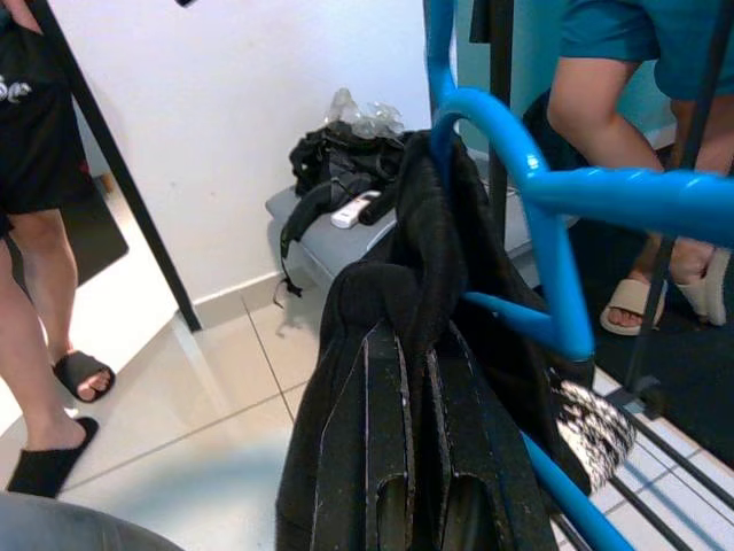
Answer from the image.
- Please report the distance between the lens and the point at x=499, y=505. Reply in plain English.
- 0.061 m from the camera.
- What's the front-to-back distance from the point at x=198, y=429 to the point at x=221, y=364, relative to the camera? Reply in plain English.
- Estimated 0.149 m.
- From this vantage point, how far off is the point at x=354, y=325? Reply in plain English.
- Depth: 0.117 m.
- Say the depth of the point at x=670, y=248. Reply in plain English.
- The depth is 0.644 m.
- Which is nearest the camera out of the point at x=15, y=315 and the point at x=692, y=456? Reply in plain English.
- The point at x=692, y=456 is closest.
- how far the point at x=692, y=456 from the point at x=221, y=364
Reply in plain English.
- 0.982 m
